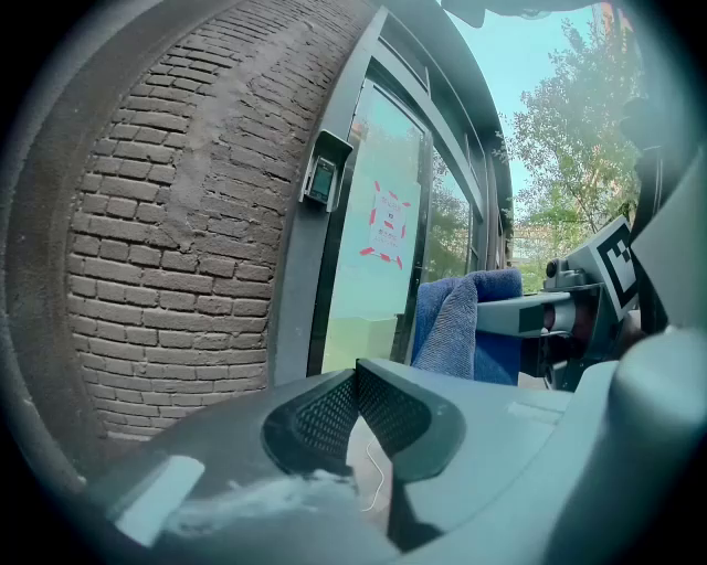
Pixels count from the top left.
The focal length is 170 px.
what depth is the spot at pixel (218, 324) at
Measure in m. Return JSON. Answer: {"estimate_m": 0.46}
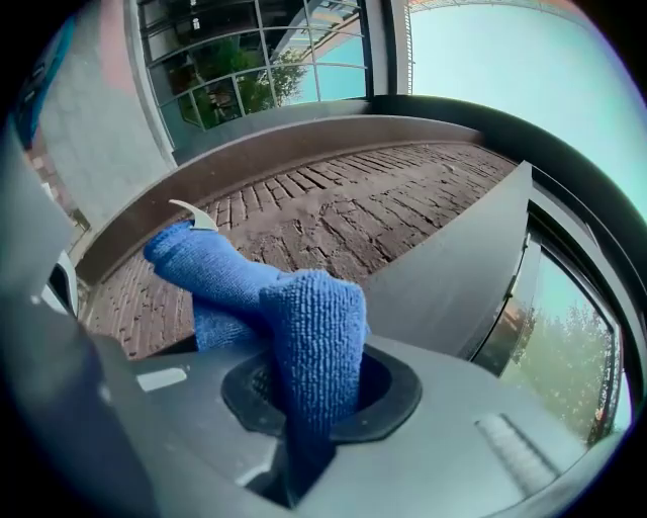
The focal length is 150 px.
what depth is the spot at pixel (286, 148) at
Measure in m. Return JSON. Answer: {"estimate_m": 0.73}
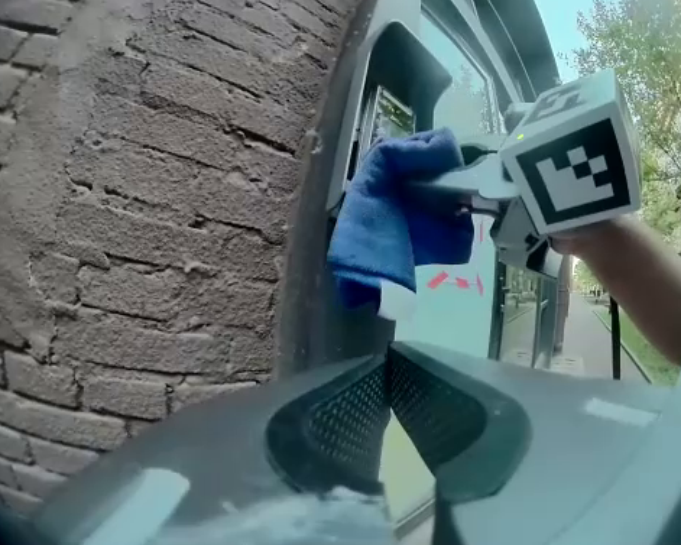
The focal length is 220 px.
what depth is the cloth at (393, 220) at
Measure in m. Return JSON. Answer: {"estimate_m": 0.17}
